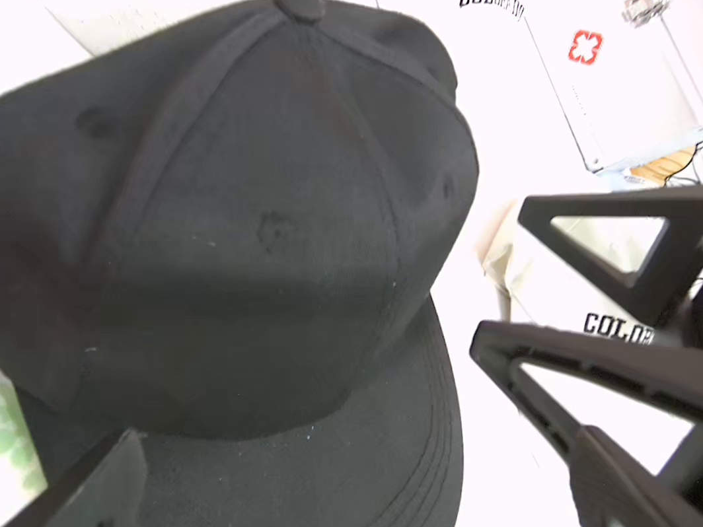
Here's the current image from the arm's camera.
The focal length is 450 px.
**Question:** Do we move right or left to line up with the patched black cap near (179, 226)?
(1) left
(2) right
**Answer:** 1

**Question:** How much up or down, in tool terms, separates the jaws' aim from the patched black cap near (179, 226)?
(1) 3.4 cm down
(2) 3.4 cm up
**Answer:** 2

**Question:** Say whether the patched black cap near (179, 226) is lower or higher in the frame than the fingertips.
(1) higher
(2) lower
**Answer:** 1

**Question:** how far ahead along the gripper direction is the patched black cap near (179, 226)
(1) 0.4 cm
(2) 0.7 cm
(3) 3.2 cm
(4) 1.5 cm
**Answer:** 3

